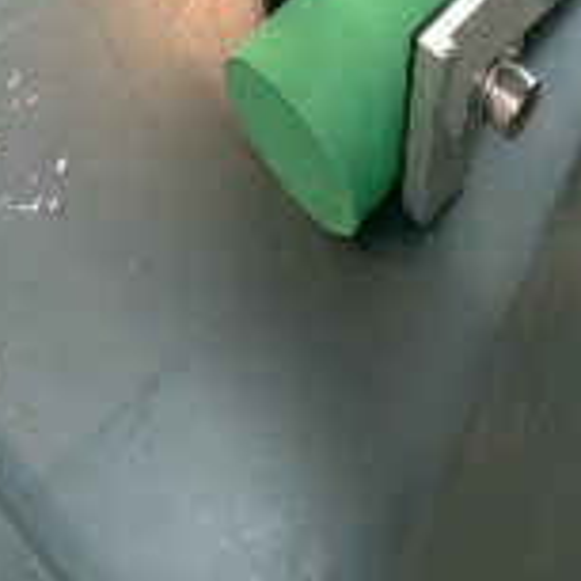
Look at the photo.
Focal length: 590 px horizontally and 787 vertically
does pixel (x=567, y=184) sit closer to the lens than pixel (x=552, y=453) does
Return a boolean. false
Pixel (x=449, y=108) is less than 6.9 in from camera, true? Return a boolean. true
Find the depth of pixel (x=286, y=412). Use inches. about 5.0 in
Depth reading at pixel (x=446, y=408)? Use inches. about 4.9 in
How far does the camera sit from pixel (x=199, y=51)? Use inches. about 6.4 in
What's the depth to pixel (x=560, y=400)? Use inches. about 4.0 in
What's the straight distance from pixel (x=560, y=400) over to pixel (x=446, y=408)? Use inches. about 1.1 in
